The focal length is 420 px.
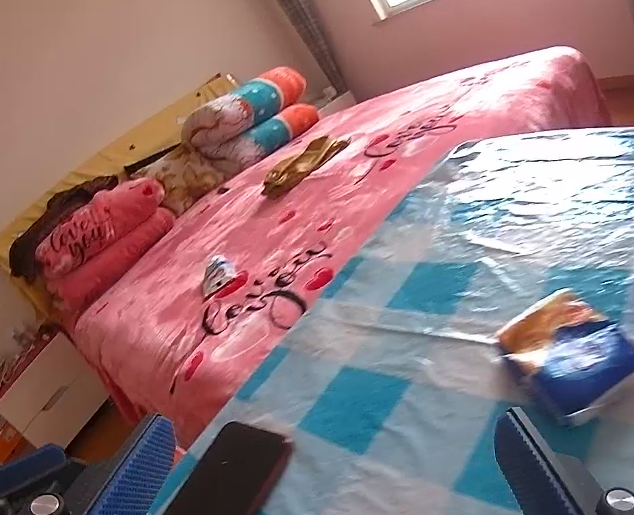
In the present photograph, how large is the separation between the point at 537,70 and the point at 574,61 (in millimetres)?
283

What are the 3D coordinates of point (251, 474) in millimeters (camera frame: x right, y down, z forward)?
(-41, 127, 221)

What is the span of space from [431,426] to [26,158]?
8.001ft

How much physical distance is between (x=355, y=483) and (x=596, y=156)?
14.17 inches

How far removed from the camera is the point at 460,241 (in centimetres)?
32.8

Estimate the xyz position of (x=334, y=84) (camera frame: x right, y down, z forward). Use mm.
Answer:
(125, -1353, 3044)

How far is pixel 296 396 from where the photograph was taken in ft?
0.887

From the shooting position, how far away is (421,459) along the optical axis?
0.609 feet

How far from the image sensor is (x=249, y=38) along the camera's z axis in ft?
9.332

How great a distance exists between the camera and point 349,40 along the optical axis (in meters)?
2.864

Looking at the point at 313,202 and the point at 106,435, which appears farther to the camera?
the point at 106,435

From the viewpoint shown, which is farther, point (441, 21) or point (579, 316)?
point (441, 21)

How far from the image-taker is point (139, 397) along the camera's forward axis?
2.837ft

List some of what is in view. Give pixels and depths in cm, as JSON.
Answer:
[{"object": "crumpled gold-brown wrapper", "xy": [305, 163], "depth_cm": 130.0}, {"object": "small blue-and-white wrapper", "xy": [219, 274], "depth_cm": 89.1}]

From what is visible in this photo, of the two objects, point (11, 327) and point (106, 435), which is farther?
point (11, 327)

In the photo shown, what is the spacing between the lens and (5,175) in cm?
176.7

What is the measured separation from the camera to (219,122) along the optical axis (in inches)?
78.23

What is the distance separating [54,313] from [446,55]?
2.804m
